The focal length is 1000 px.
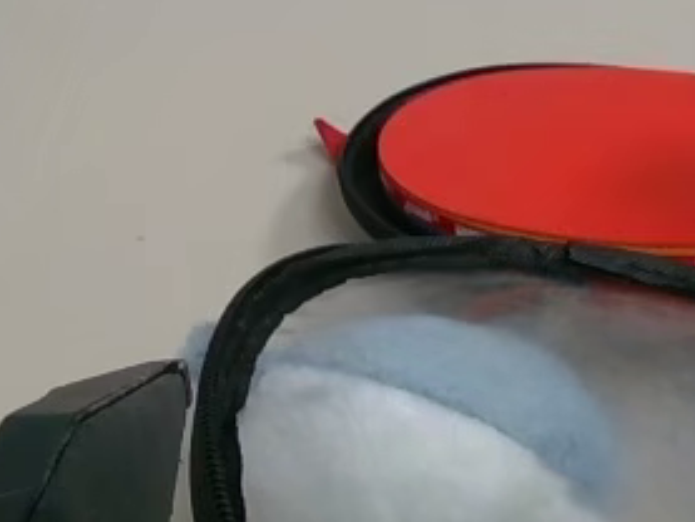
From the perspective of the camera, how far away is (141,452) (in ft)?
0.29

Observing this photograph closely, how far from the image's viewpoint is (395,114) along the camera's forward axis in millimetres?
340

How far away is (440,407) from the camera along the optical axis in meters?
0.18

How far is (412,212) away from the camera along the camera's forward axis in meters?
0.30

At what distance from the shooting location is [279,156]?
0.36m

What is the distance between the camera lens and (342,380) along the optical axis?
17.8cm

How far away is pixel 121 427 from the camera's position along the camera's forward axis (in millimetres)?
86
